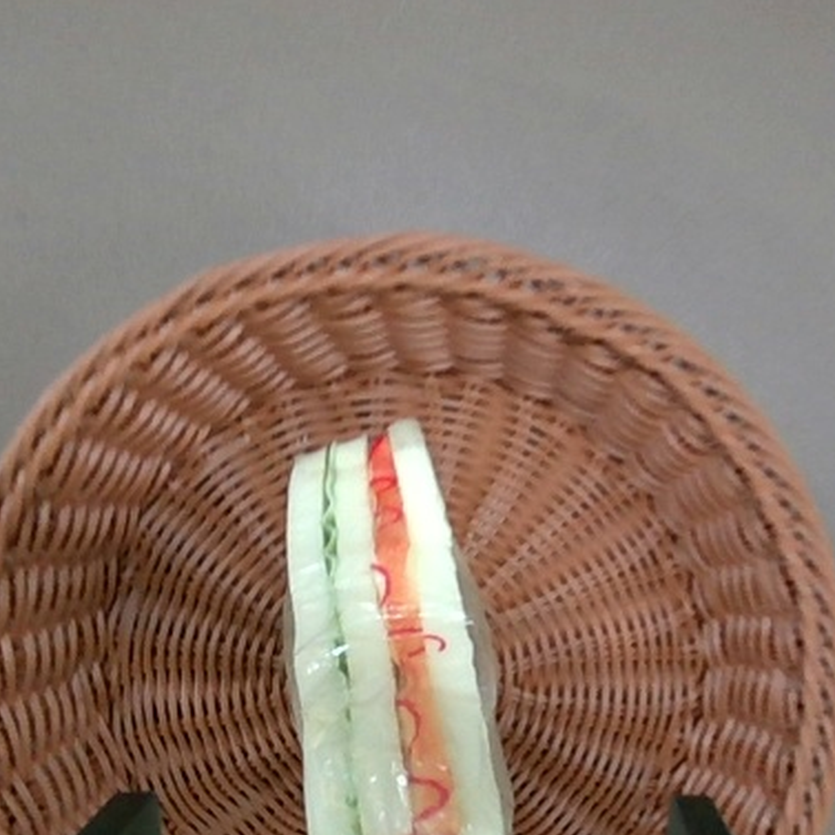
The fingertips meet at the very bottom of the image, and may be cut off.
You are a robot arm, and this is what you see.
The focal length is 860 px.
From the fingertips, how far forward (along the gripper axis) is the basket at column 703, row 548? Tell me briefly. 15.0 centimetres.
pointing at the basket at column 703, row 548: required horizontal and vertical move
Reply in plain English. 9.1 centimetres to the right and 2.3 centimetres up, then it's aligned.
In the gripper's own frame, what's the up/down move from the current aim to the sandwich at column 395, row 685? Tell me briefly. About 0.6 centimetres up.
